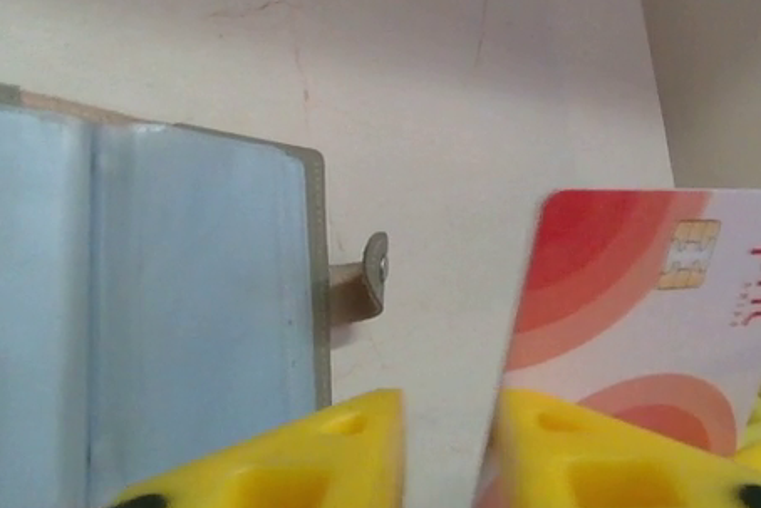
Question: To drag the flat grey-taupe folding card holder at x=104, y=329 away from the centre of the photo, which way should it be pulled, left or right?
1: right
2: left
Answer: 2

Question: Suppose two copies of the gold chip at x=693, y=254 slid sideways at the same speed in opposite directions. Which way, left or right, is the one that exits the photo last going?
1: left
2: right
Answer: 1

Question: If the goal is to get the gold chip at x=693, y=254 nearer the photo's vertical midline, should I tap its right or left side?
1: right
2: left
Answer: 1

